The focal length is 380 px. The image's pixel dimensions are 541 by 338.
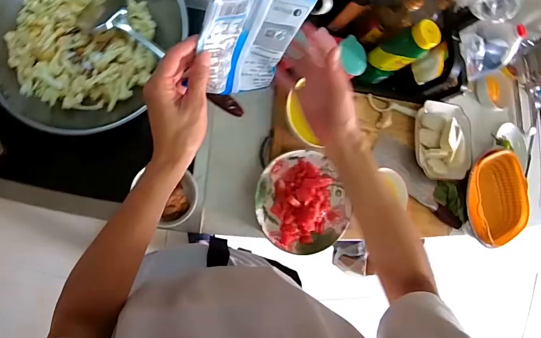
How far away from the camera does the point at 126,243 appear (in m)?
0.380

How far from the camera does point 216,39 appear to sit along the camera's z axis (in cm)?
37.2

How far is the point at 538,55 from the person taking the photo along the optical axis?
94.6 cm

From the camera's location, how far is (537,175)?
1071 mm

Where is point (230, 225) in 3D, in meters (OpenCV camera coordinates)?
(-0.076, 0.112, 0.742)

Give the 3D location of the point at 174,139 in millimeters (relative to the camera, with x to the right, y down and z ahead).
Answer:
(-94, -28, 367)

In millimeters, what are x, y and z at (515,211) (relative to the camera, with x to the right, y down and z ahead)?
(709, 158, 944)

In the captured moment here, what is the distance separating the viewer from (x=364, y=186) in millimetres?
470

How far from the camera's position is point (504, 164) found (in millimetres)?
923

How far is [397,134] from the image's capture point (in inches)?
33.72

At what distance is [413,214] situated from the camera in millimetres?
863

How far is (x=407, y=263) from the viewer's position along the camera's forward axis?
453 mm
